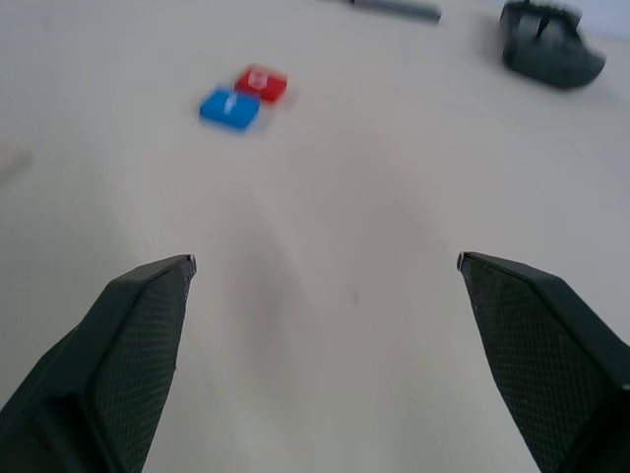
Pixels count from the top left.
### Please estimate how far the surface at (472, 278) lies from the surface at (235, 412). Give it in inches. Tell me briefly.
Best guess: 3.7 inches.

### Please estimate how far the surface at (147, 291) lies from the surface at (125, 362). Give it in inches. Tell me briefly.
Best guess: 0.6 inches.

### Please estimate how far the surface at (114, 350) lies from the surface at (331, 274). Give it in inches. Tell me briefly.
Best guess: 5.4 inches.

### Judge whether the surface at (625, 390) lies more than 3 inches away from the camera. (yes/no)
No.

